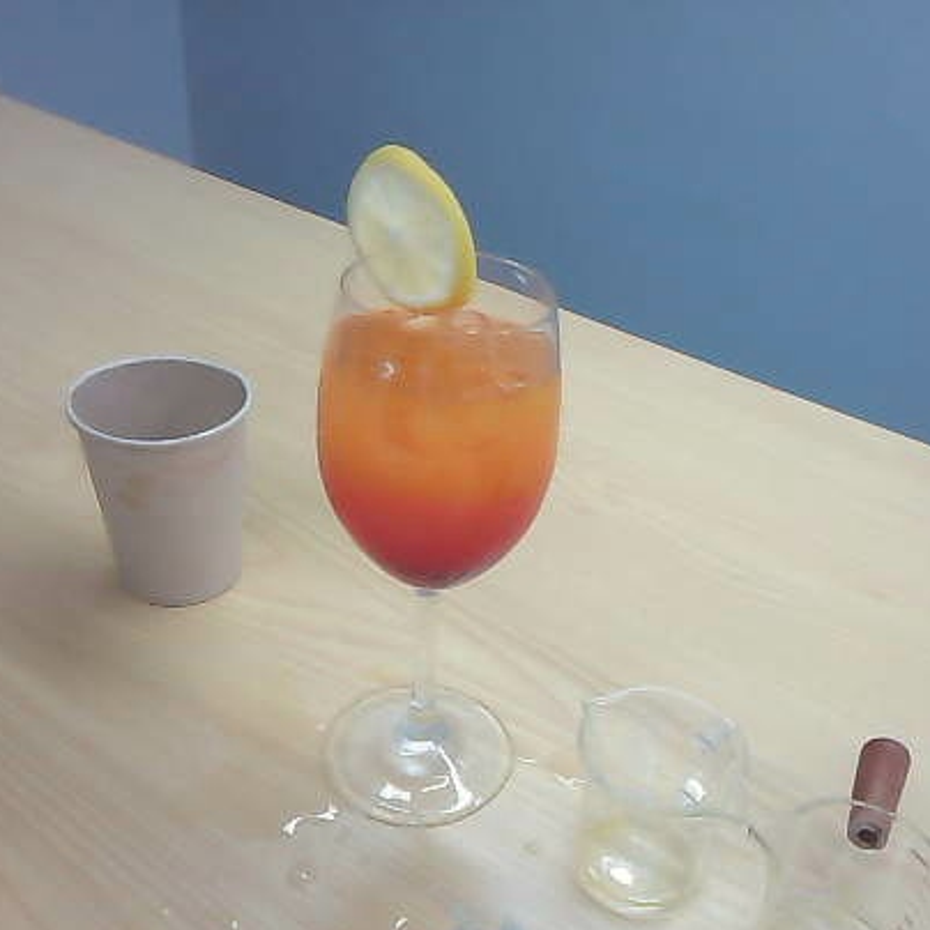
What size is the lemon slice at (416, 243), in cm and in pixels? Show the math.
Physical size: about 5.2 cm
Endpoints: (371, 152), (448, 306)
Size in the image = sqrt((448 - 371)^2 + (306 - 152)^2) = 172 px
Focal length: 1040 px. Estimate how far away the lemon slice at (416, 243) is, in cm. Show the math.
Depth = focal length * physical size / size in the image = 1040 * 5.2 / 172 = 31.4 cm
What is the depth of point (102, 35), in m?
1.516
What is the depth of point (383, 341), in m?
0.307
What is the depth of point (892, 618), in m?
0.545
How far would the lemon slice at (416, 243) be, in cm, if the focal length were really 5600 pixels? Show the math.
Depth = focal length * physical size / size in the image = 5600 * 5.2 / 172 = 169.3 cm
